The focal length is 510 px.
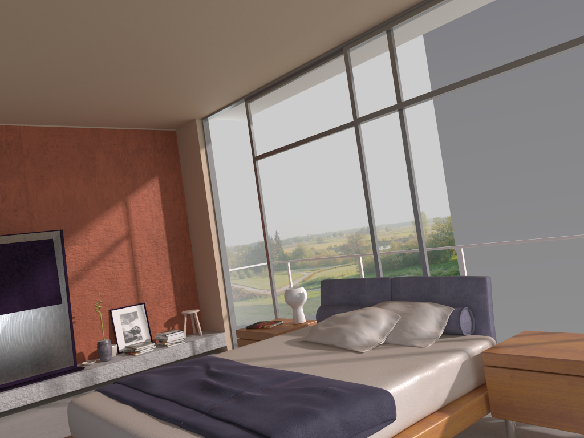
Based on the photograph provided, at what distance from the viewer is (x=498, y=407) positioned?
296cm

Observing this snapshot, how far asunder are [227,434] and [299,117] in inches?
885

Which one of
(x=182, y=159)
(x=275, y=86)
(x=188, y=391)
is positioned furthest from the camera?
(x=182, y=159)

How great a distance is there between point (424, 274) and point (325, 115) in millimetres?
20250

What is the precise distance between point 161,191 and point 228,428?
16.8ft

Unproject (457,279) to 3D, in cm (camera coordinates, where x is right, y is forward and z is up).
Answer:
(119, 366, -44)

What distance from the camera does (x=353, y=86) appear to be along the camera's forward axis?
4811mm

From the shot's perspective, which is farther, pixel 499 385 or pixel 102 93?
pixel 102 93

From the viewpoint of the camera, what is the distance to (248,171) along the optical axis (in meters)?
23.8

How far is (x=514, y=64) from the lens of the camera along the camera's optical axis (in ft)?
11.9

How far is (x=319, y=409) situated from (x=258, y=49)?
11.3 ft

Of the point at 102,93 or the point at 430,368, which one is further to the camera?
the point at 102,93

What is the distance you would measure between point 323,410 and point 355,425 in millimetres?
173

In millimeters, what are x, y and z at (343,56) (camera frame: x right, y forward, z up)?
(531, 5205, 1670)

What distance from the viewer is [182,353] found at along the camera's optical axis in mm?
6282

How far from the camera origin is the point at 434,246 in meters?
23.8

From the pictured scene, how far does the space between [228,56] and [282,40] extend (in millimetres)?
544

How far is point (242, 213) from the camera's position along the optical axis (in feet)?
77.7

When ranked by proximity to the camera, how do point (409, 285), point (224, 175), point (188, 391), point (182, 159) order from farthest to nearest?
1. point (224, 175)
2. point (182, 159)
3. point (409, 285)
4. point (188, 391)

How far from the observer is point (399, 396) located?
264 cm

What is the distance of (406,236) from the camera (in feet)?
77.9

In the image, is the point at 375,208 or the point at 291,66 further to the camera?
the point at 375,208

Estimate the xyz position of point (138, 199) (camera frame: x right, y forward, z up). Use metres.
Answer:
(-2.06, 6.76, 0.26)
